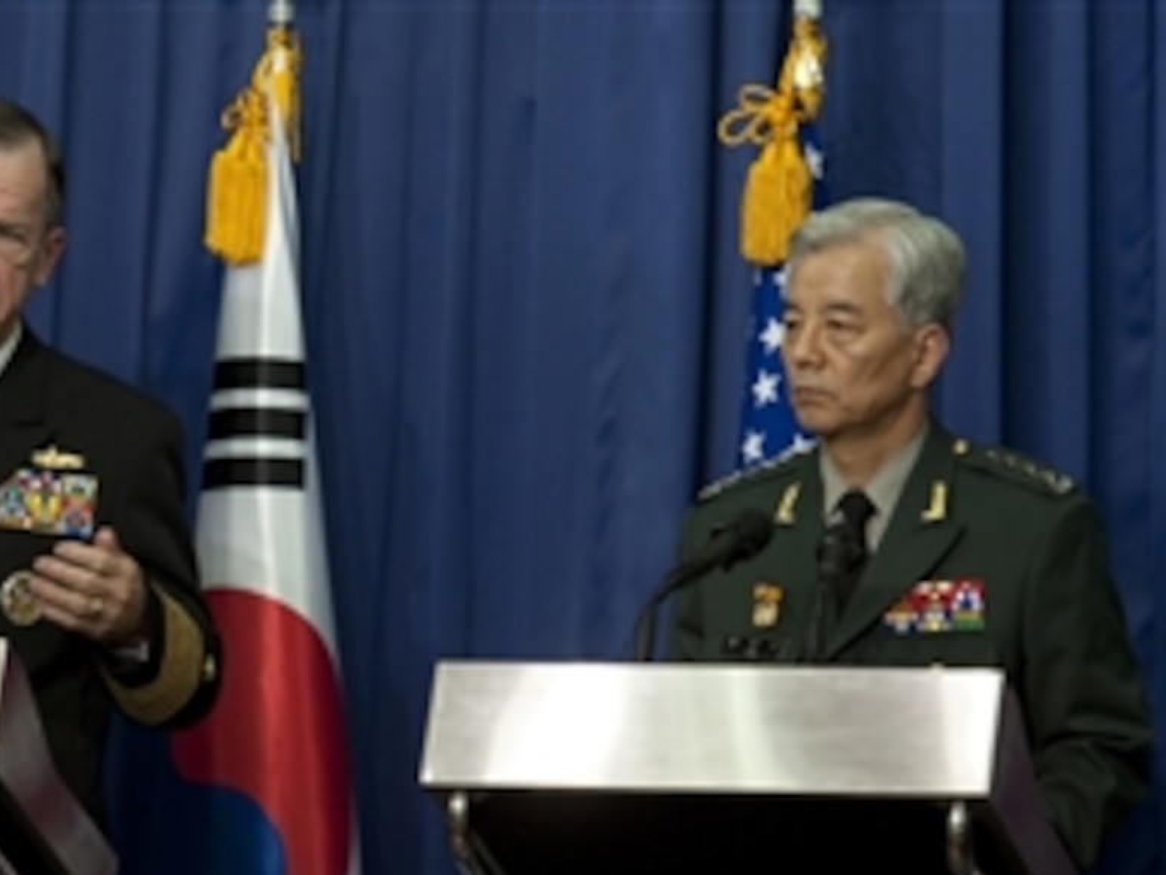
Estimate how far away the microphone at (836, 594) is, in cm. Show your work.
Opposite edges: (858, 523), (807, 661)
Real size across the view ≈ 17.4 cm
Size in pixels = sqrt((858 - 807)^2 + (661 - 523)^2) = 147 px
Focal length ≈ 6830 px
Depth = focal length * real size / size in pixels = 6830 * 17.4 / 147 = 808.4 cm
